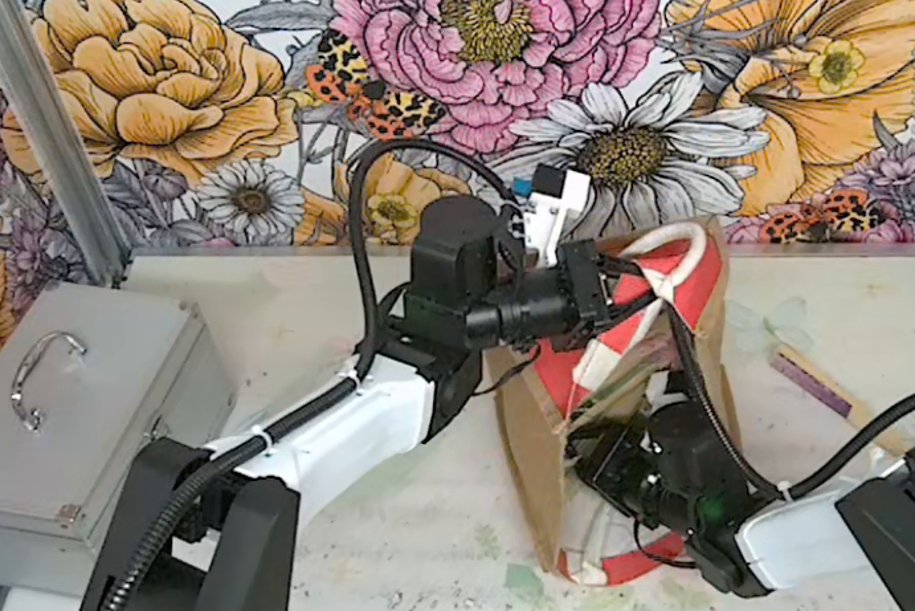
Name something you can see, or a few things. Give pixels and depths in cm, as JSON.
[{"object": "grey metal box with handle", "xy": [105, 367], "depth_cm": 92.5}]
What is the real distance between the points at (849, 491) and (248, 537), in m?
0.356
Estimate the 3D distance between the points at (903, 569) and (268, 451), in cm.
37.0
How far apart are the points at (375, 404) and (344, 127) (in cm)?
57.8
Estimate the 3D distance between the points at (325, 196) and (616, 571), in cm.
57.6
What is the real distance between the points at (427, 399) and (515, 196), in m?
0.220
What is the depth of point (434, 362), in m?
0.713
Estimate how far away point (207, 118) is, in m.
1.127
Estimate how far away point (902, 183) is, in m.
1.208
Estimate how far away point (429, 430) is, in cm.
71.0
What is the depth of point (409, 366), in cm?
70.0
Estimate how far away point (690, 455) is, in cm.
81.5
